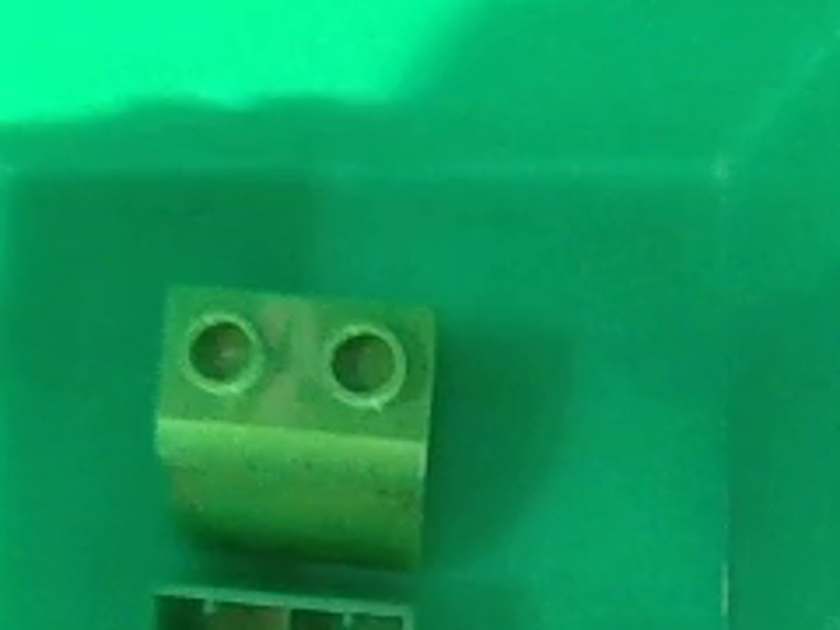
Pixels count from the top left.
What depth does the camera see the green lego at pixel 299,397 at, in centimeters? 15.4 cm
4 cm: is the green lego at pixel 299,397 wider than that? No
